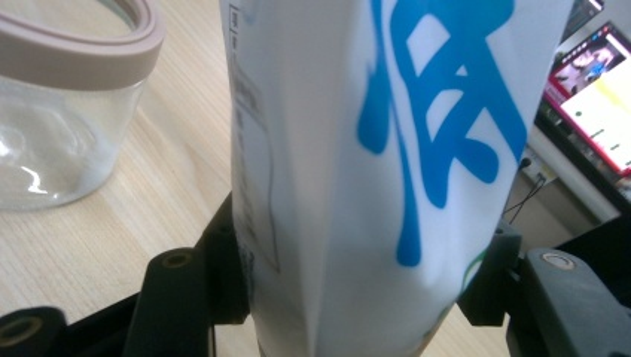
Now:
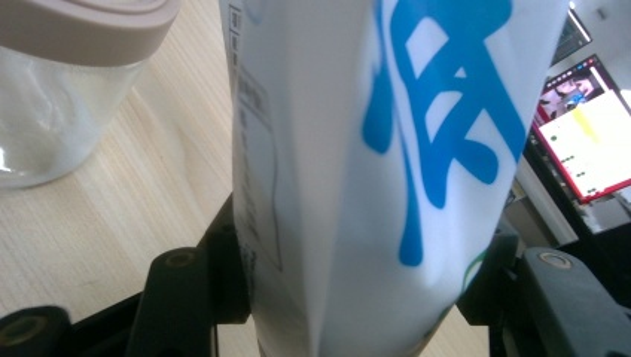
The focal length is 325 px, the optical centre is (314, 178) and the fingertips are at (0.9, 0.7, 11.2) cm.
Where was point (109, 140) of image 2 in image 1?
[125, 160]
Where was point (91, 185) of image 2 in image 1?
[114, 199]
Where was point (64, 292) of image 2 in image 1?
[99, 289]
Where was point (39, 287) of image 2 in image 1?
[77, 286]
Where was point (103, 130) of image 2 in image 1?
[117, 149]
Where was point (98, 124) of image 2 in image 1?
[113, 144]
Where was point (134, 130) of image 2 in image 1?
[147, 150]
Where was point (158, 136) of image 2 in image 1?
[168, 152]
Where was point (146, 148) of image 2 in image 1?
[159, 163]
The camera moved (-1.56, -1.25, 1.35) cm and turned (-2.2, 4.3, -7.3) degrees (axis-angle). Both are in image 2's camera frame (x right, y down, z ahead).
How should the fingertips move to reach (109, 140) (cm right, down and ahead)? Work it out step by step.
Same point in image 1: (125, 160)
Lens distortion: small
With the camera's turn undone = (125, 160) rotated by (2.2, -4.3, 7.3) degrees = (95, 120)
Parallax in y = 120 - 140 = -20 px
Pixels from centre = 120 - 178 = -58 px
Depth = (focal length × move down - pixels from centre × move ahead) / parallax = (325 × (-1.25) - (-58) × 1.35) / (-20) = (-406.25 - (-78.3)) / (-20) = -327.95 / (-20) = 16.4 cm
Right of the camera ≈ -10.5 cm
Down from the camera ≈ -1.9 cm
Offset = (right, down, depth) - fingertips = (-10.5, -1.9, 16.4) - (0.9, 0.7, 11.2) = (-11.4, -2.6, 5.2) cm
Would closing now pinch that exact spot? no
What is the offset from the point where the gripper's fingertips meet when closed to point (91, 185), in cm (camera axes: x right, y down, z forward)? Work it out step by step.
Same point in image 1: (114, 199)
Lens distortion: small
With the camera's turn undone = (114, 199) rotated by (2.2, -4.3, 7.3) degrees = (78, 159)
Parallax in y = 159 - 185 = -26 px
Pixels from centre = 159 - 178 = -19 px
Depth = (focal length × move down - pixels from centre × move ahead) / parallax = (325 × (-1.25) - (-19) × 1.35) / (-26) = (-406.25 - (-25.65)) / (-26) = -380.6 / (-26) = 14.6 cm
Right of the camera ≈ -10.2 cm
Down from the camera ≈ 0.3 cm
Offset = (right, down, depth) - fingertips = (-10.2, 0.3, 14.6) - (0.9, 0.7, 11.2) = (-11.1, -0.4, 3.4) cm
Would closing now pinch that exact spot? no
